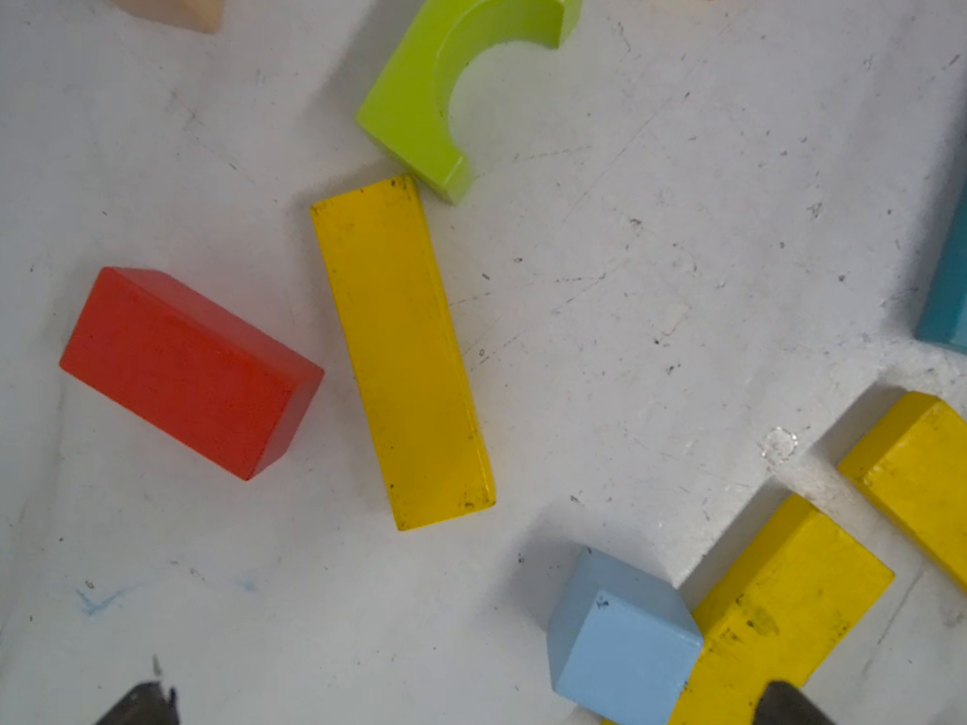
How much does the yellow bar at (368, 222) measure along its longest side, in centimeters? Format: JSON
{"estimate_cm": 9.0}
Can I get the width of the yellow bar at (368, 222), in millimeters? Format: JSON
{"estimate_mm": 29}
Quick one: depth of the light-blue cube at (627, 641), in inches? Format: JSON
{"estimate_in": 6.5}
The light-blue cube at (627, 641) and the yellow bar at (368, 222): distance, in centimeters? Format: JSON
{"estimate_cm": 12.4}
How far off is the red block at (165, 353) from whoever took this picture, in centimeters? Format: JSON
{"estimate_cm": 16.8}
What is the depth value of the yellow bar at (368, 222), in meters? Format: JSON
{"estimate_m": 0.175}
